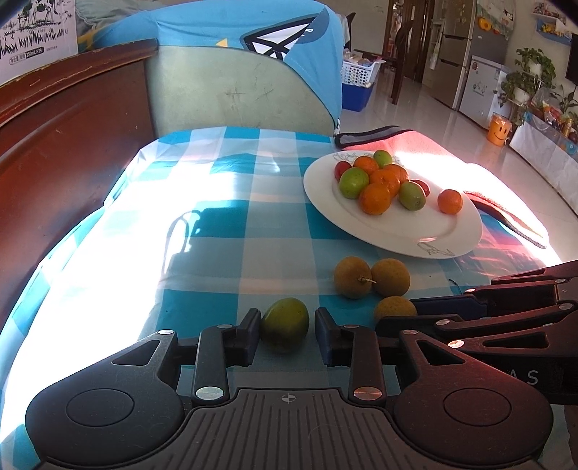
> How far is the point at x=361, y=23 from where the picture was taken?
3.109 metres
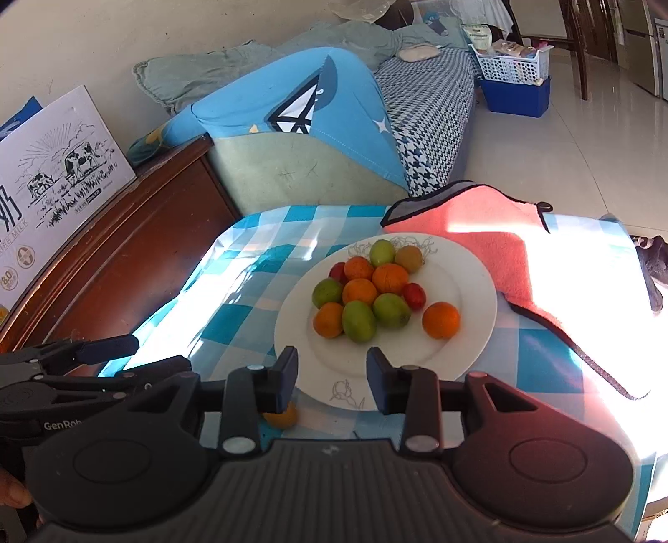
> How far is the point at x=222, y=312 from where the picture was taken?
0.378 metres
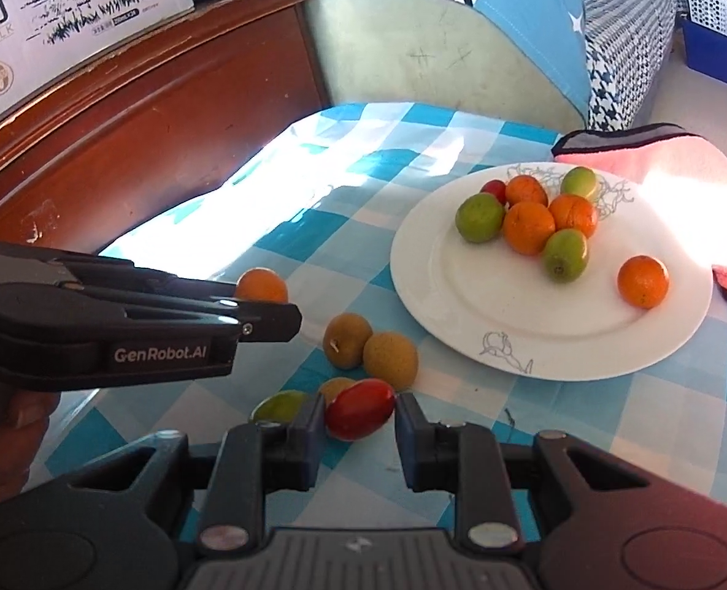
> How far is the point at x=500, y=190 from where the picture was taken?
0.303 metres
